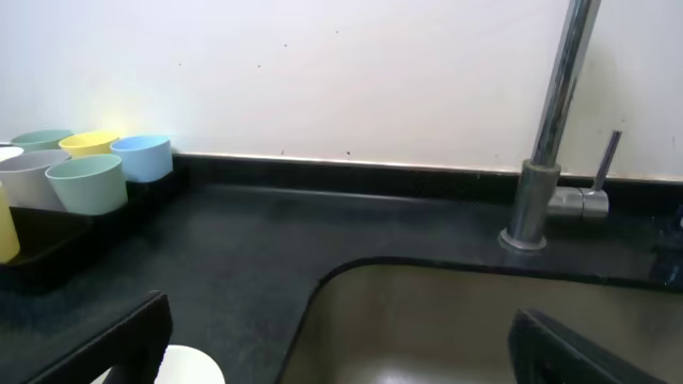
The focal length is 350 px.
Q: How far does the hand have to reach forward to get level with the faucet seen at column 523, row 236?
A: Approx. 23.8 cm.
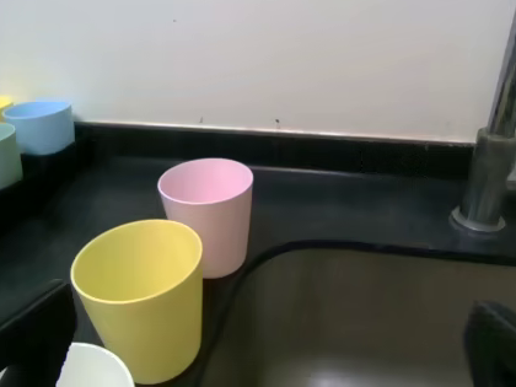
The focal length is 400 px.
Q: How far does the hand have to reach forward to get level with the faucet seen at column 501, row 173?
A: Approx. 23.9 cm.
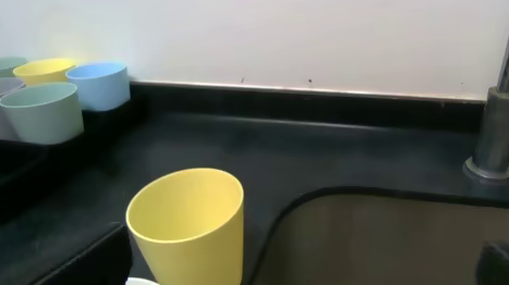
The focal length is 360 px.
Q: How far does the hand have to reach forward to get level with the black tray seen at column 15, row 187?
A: Approx. 19.3 cm.
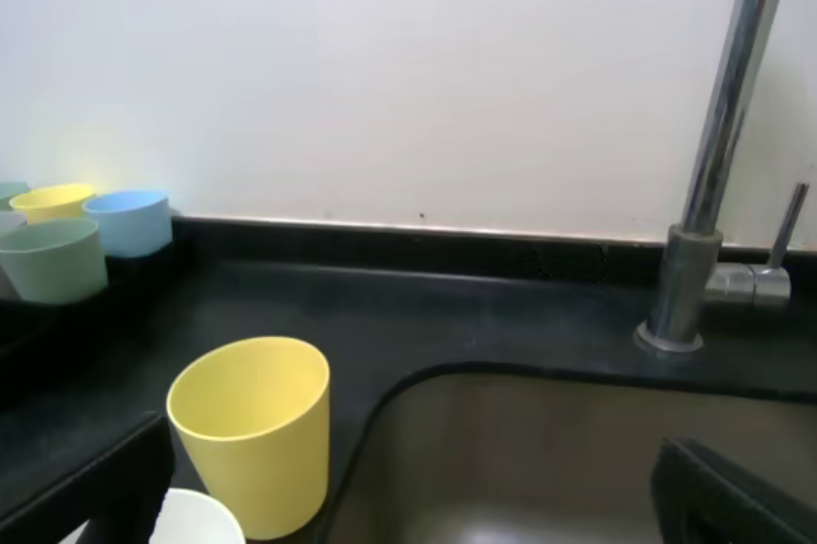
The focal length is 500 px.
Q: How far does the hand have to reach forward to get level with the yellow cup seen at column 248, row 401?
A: Approx. 13.4 cm.
